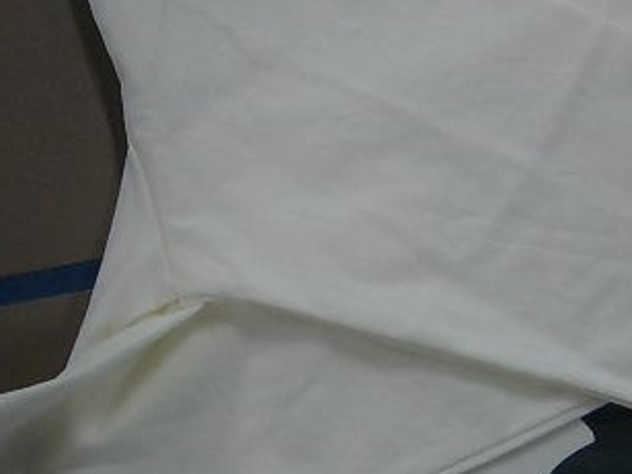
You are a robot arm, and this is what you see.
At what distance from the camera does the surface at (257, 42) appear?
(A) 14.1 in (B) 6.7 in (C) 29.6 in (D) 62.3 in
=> (A)
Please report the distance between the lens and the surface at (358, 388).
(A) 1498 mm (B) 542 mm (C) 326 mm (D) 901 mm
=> (C)
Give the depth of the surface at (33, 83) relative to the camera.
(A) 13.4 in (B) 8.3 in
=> (A)
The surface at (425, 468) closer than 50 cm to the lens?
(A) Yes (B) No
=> (A)
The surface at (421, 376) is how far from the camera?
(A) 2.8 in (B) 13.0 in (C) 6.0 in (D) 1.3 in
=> (B)
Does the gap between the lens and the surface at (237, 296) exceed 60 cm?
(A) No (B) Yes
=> (A)
